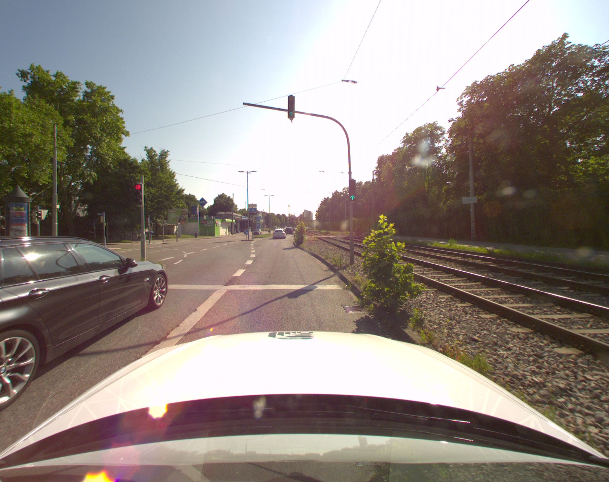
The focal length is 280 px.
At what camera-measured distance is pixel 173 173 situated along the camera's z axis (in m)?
70.7

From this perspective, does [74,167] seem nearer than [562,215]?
No

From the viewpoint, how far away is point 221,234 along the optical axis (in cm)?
6432

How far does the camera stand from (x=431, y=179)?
3529cm

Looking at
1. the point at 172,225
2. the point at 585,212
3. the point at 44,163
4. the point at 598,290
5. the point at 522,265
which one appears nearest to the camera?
the point at 598,290

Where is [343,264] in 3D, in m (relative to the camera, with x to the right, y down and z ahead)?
(1.39, 0.85, 10.50)

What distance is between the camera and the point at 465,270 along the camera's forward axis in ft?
31.9

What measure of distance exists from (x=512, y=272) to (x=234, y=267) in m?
9.27

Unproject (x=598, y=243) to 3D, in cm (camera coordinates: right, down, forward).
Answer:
(1357, 9, 1379)

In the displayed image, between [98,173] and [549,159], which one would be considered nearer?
[549,159]

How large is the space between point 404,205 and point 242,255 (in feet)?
94.4

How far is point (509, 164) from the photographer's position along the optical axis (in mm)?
18838

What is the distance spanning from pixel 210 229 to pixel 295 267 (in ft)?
173

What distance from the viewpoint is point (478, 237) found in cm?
2210

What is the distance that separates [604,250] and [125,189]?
52.8 meters

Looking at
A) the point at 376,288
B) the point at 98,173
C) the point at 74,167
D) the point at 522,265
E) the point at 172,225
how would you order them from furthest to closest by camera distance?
the point at 172,225
the point at 98,173
the point at 74,167
the point at 522,265
the point at 376,288

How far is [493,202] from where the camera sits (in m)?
19.2

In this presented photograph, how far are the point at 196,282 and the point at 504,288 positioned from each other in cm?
790

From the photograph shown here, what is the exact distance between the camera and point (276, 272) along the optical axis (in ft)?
31.4

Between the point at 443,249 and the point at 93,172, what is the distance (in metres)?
47.7

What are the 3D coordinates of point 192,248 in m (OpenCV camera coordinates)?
(-9.06, 0.64, 21.52)

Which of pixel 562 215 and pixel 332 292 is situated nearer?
pixel 332 292

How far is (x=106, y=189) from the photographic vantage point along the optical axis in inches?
1609
